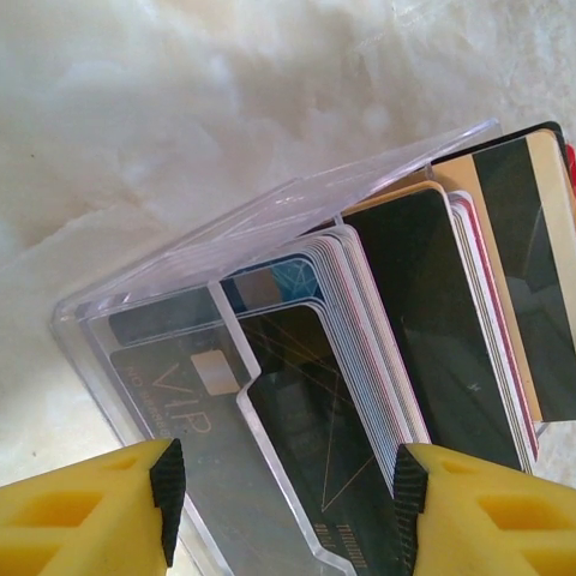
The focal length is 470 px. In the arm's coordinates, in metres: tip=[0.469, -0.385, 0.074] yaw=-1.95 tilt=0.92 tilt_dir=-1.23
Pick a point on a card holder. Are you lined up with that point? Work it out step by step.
Card holder: pixel (150, 312)
Spot straight below the gripper: (253, 454)
Offset right in the picture: about -0.018 m
Offset up in the picture: about 0.031 m
Picture right, in the arm's axes = (cos(yaw), sin(yaw)) = (cos(-1.95), sin(-1.95)) = (-0.370, -0.929)
Picture up, in the arm's axes = (-sin(yaw), cos(yaw)) = (0.929, -0.370)
Move = offset right * picture right + offset up * picture up = -0.018 * (-0.370, -0.929) + 0.031 * (0.929, -0.370) = (0.035, 0.005) m
Goal = tip + move = (0.469, -0.385) + (0.035, 0.005) = (0.504, -0.380) m
Length of the move = sqrt(0.035^2 + 0.005^2) = 0.035 m
Lined up (within 0.02 m)? 0.035 >= 0.02, so no
